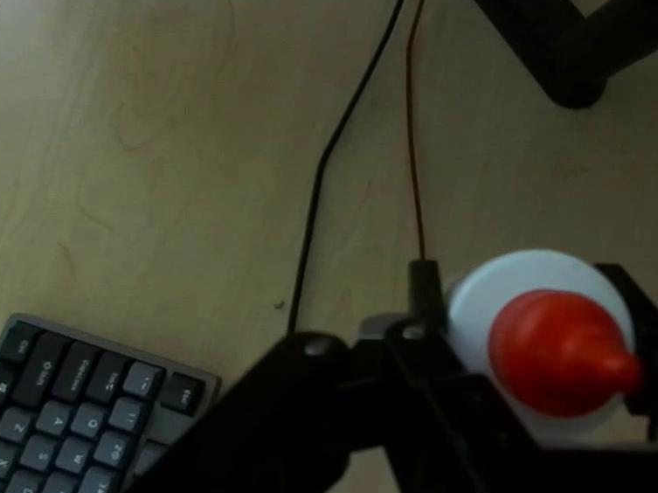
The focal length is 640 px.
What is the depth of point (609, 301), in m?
0.15
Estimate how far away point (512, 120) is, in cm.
43.8
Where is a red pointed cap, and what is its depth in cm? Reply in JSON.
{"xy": [564, 363], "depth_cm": 12.8}
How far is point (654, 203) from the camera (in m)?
0.43
